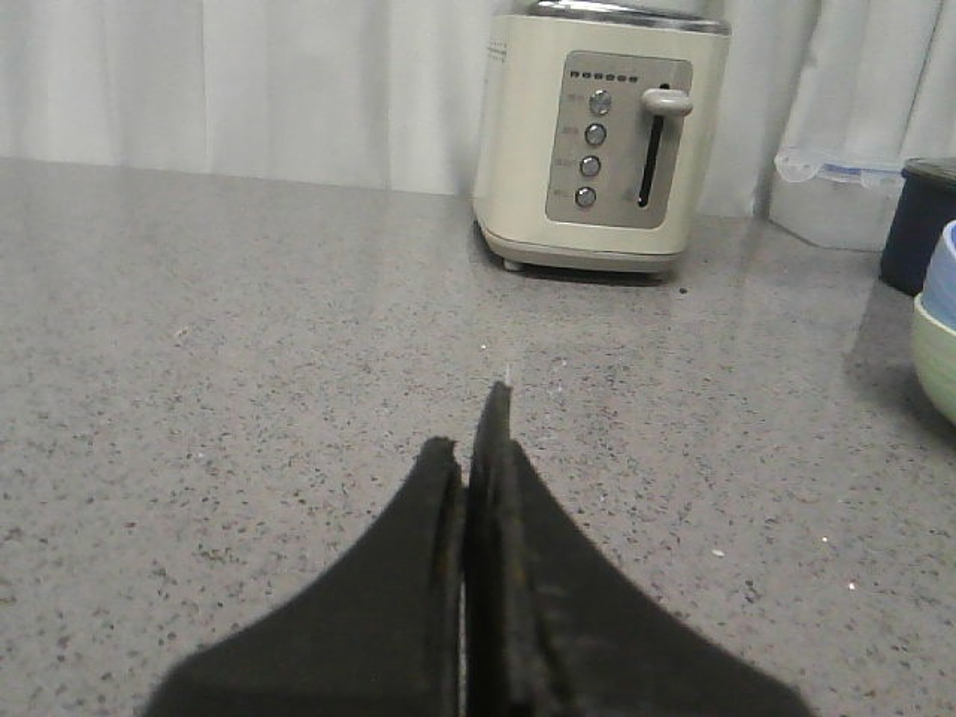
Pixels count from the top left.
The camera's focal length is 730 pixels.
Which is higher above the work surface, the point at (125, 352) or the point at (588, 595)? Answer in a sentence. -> The point at (588, 595) is higher.
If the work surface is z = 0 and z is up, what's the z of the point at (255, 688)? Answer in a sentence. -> Its height is 114 mm.
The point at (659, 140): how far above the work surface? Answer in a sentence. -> Its height is 105 mm.
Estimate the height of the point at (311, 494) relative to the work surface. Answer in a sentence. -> It's 0 mm up.
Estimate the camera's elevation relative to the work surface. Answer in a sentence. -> It's 160 mm up.
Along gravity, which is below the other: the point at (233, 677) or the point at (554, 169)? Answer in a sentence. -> The point at (554, 169) is lower.
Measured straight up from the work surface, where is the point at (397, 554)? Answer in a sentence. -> It's 106 mm up.
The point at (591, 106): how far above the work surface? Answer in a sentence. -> It's 121 mm up.
